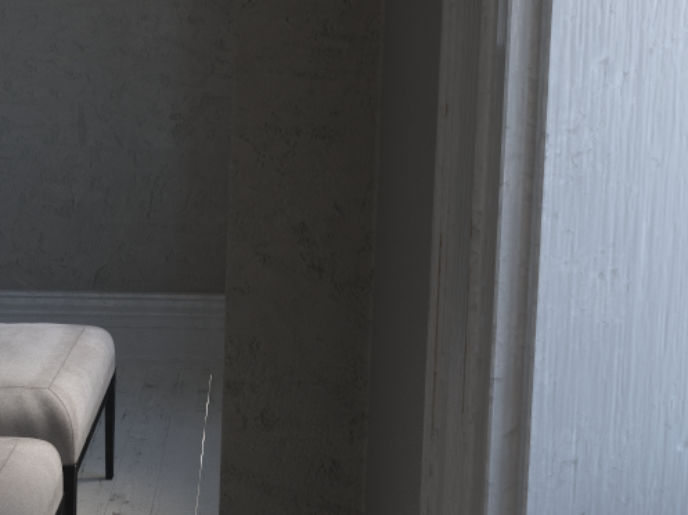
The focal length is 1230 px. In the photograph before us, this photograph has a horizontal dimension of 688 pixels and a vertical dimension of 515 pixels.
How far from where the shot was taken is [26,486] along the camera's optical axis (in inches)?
87.8

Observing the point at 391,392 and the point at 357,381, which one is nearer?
the point at 391,392

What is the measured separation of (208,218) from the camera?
4688 millimetres

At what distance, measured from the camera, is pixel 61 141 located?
15.1 feet

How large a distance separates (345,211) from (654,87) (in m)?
0.94

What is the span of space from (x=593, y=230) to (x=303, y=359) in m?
0.97

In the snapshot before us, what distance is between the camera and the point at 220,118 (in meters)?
4.63

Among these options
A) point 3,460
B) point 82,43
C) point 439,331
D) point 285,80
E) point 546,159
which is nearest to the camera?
point 546,159

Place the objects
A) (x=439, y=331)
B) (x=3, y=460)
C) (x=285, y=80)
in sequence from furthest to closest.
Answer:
(x=3, y=460) → (x=285, y=80) → (x=439, y=331)

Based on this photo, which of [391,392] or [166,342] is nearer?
[391,392]

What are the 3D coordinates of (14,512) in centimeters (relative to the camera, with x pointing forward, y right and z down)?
(211, -55, 42)

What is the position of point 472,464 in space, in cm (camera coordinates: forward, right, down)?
(81, 8, 13)

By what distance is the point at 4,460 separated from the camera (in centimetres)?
229

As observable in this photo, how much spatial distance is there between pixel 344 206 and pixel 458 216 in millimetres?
787

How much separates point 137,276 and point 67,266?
26cm

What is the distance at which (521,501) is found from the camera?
2.53ft

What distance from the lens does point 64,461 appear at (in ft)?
8.84

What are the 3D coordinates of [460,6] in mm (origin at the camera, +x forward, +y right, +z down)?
(860, 83, -179)

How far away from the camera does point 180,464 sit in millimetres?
3680

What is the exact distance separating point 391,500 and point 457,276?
2.07 ft

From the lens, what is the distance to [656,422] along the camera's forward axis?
764 mm

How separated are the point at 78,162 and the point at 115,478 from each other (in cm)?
148

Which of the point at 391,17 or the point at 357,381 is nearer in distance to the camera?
the point at 391,17
